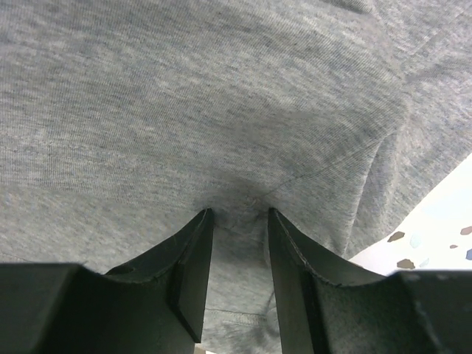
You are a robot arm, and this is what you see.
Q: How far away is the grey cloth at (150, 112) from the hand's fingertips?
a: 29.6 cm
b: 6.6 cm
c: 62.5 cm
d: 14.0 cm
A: b: 6.6 cm
